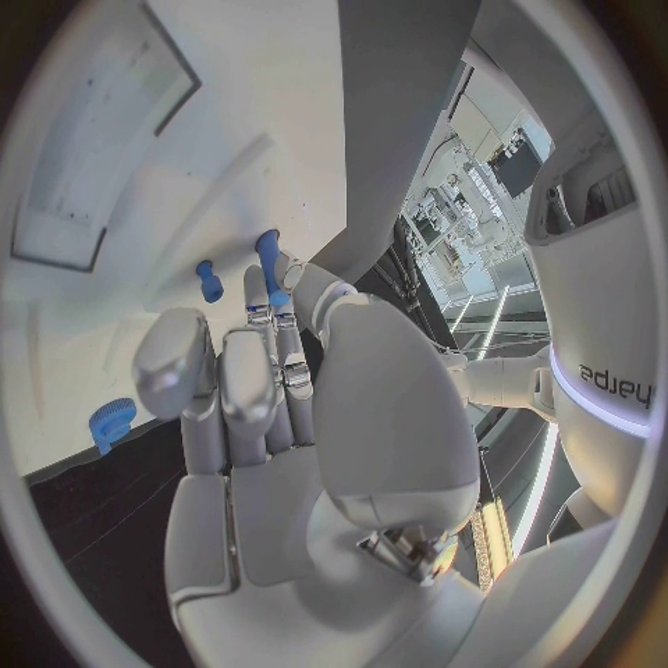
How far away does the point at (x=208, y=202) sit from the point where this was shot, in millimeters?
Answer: 77 mm
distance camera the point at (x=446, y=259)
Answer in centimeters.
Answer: 277.2 cm
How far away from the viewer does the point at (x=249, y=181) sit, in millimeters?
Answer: 87 mm
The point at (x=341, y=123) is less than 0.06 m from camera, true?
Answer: no
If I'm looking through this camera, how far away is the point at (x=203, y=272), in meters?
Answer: 0.101 m
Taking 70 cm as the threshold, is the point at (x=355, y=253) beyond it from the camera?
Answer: no
